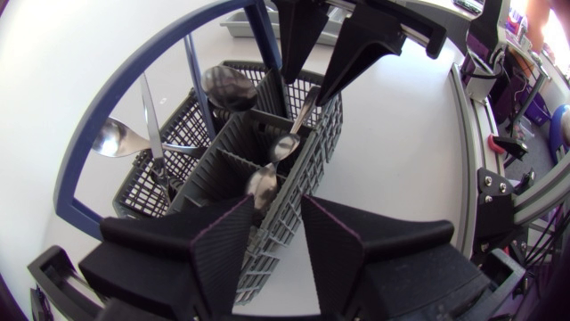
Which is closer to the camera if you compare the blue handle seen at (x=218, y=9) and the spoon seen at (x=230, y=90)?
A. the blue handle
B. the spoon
A
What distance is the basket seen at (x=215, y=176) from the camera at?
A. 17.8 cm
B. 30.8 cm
A
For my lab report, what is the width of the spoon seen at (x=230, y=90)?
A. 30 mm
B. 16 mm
A
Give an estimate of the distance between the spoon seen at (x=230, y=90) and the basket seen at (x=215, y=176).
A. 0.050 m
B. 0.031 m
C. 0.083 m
C
